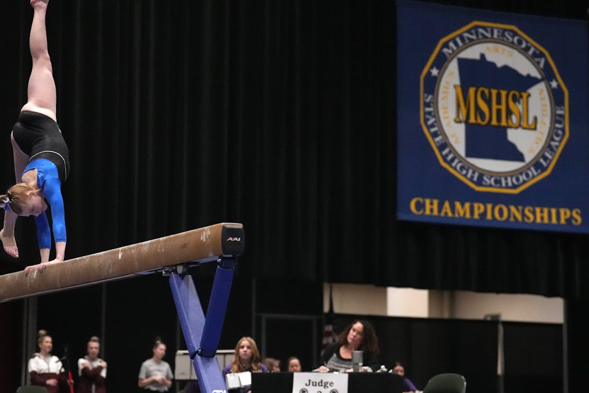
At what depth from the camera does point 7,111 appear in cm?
2024

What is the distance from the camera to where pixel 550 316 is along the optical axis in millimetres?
32340

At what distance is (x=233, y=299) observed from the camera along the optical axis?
88.0ft

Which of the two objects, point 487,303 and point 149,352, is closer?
point 149,352

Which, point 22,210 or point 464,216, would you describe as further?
point 464,216

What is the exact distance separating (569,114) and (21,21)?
8.09 metres

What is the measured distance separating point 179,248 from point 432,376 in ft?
63.9

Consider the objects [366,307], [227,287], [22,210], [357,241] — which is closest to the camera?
[227,287]

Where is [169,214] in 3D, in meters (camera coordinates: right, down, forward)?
(-1.44, 0.21, 21.62)

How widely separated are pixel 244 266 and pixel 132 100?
2370mm

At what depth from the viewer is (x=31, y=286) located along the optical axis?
407 inches

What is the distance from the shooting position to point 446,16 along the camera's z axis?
2446 centimetres

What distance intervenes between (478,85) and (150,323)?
5.59 meters

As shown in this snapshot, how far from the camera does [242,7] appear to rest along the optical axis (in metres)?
22.6

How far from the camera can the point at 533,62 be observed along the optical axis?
82.1 feet

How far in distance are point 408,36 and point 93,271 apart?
14855 mm

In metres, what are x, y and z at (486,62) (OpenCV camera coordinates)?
(2.52, -1.75, 24.66)

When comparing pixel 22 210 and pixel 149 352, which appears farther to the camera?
pixel 149 352

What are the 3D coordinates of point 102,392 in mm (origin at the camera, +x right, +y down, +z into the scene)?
(-2096, 2137, 20420)

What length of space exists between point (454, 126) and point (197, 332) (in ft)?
51.9

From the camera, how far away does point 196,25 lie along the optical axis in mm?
22305

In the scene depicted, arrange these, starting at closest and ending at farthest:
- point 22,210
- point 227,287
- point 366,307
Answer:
point 227,287 → point 22,210 → point 366,307

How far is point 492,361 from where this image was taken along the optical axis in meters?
28.1
